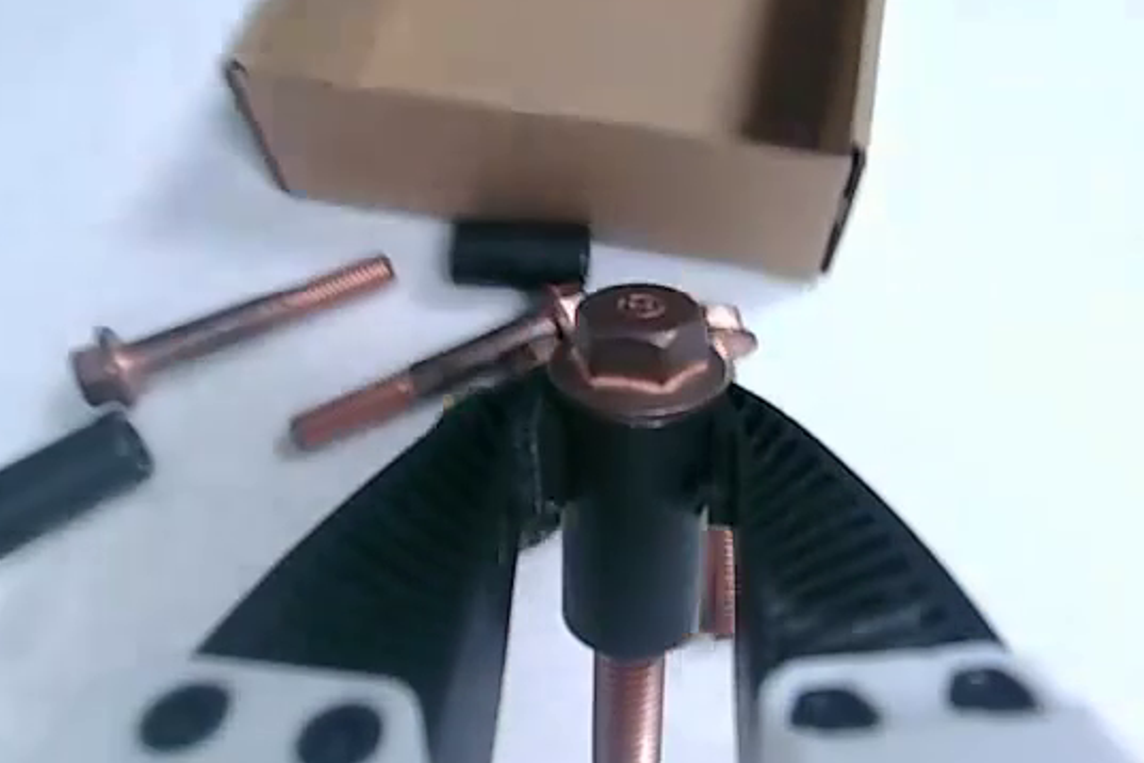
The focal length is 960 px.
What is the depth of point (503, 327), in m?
0.234
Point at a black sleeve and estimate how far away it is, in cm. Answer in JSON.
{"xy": [638, 525], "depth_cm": 12.0}
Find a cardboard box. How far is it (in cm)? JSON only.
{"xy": [544, 163], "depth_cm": 23.4}
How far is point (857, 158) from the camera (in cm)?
21.5
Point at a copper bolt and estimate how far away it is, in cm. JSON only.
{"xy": [642, 346], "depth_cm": 11.3}
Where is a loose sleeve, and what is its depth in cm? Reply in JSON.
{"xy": [523, 252], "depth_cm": 24.1}
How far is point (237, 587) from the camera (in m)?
0.207
